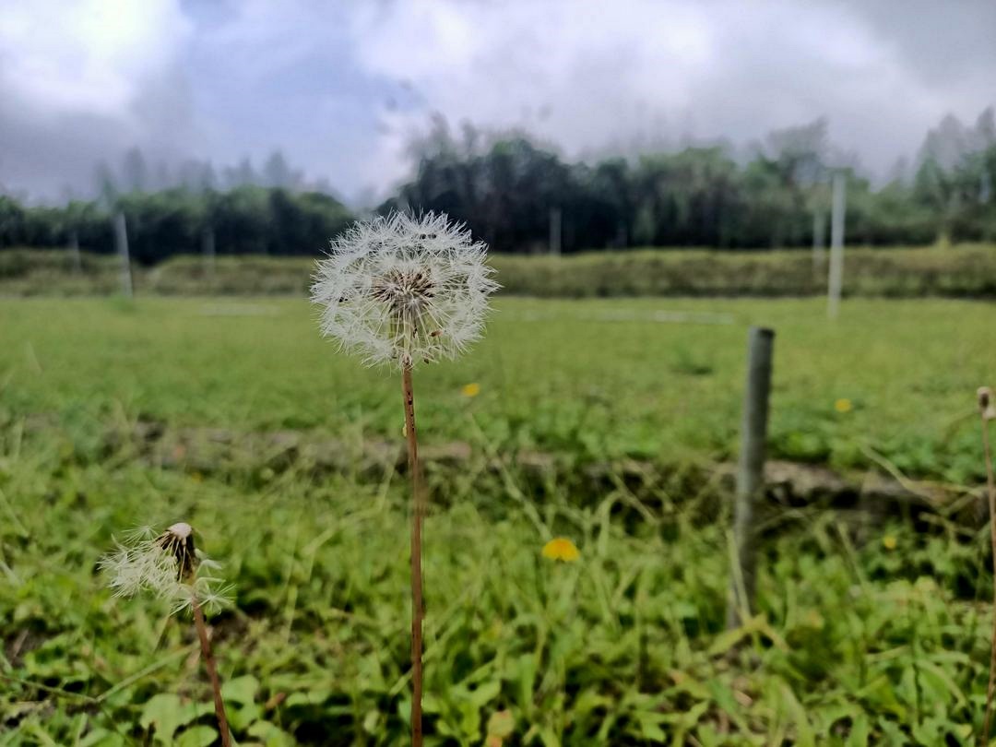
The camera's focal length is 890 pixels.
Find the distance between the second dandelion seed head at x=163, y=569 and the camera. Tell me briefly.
I'd estimate 232 millimeters.
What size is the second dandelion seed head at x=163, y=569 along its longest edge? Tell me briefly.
About 33 millimeters, I think.
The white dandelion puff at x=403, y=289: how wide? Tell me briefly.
47 millimeters or so.
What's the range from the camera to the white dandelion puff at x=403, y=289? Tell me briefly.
Somewhere near 222 millimeters.
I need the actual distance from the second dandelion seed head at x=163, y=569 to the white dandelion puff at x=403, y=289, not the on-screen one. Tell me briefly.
My estimate is 96 millimeters.
